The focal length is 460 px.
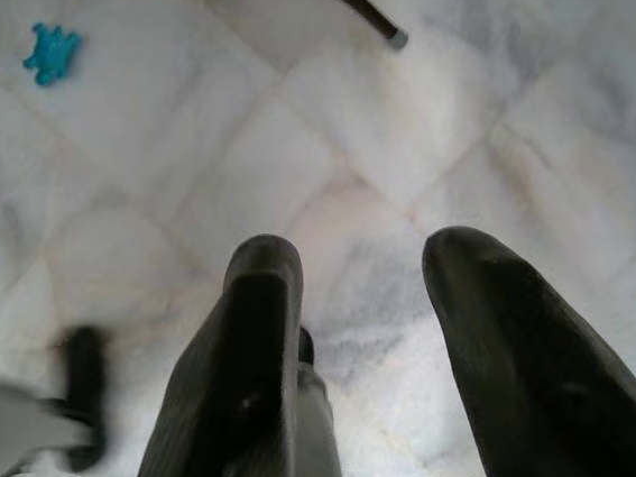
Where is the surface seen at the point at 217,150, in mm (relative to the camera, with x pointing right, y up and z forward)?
(-146, 126, 653)

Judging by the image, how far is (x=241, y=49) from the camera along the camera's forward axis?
664 millimetres

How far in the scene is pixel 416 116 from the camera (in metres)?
0.66

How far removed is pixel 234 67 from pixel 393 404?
530 millimetres

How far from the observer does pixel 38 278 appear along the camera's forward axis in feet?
2.09

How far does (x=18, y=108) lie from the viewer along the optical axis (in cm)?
65.6

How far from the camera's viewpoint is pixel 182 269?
0.64 m

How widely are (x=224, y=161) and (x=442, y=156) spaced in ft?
1.03

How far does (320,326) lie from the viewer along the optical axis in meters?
0.64

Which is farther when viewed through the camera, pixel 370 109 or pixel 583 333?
pixel 370 109

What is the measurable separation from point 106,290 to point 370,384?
1.299 ft

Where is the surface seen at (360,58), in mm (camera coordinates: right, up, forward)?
(62, 261, 665)

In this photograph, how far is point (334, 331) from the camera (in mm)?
637

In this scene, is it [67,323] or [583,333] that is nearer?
[583,333]

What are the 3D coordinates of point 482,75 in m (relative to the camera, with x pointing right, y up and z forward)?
(0.240, 0.237, 0.670)

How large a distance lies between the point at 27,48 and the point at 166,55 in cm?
20.8

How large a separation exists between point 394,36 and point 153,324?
53.2 centimetres

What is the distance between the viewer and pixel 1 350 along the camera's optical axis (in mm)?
630

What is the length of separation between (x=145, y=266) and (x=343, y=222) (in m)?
0.29

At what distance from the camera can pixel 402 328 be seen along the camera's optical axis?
0.64 metres

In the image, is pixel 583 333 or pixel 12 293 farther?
pixel 12 293
